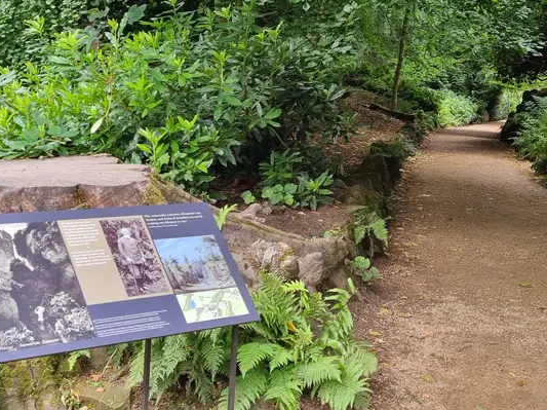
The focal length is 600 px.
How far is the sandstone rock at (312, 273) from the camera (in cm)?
445.7
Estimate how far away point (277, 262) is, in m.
4.211
